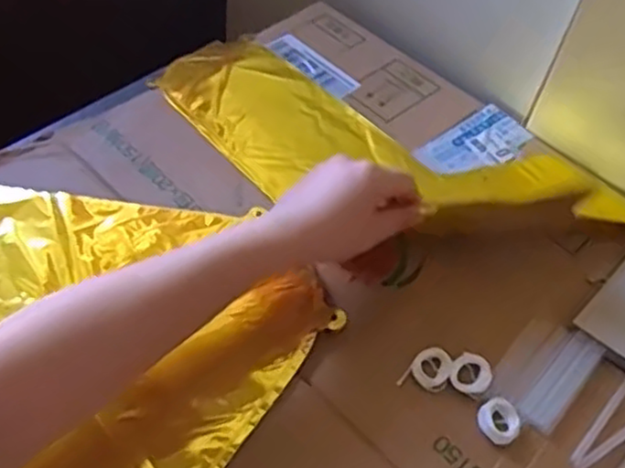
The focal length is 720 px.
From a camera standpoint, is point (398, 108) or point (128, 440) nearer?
point (128, 440)

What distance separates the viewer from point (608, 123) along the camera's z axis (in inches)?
25.44

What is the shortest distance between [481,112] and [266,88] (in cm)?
19.8

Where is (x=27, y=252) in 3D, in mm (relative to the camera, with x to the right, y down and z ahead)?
(-207, 14, 514)

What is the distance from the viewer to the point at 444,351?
1.624 ft

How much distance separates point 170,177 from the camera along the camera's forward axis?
57.5cm

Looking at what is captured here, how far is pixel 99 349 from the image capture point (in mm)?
372

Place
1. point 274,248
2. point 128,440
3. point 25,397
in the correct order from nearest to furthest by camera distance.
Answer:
point 25,397 → point 274,248 → point 128,440

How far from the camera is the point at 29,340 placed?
35.5 cm

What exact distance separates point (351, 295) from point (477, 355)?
94 mm

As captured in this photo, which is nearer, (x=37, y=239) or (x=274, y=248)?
(x=274, y=248)

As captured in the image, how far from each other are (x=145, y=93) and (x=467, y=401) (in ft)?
1.255

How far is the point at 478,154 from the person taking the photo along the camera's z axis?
63.0 cm

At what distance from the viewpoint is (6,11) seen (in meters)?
0.941

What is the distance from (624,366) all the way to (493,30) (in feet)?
1.729

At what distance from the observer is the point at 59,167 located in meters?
0.573

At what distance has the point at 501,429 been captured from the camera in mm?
464

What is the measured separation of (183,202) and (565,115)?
34.5cm

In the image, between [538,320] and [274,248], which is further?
[538,320]

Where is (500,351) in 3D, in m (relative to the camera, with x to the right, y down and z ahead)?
(0.127, 0.080, 0.501)

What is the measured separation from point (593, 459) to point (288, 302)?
218mm

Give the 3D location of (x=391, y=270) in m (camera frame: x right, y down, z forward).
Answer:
(0.058, 0.027, 0.540)

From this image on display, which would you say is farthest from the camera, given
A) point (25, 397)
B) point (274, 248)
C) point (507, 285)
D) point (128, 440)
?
point (507, 285)
